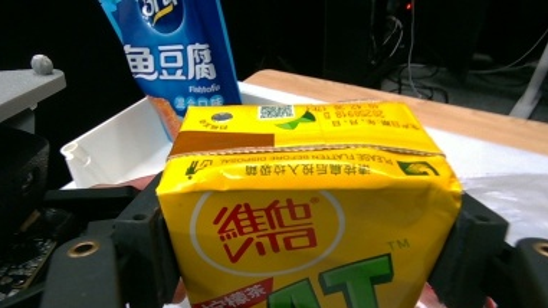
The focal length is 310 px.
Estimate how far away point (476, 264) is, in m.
0.07
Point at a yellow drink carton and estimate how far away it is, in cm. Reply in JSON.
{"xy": [308, 222], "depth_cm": 7.0}
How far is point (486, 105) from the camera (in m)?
1.46
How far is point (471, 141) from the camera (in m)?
0.37
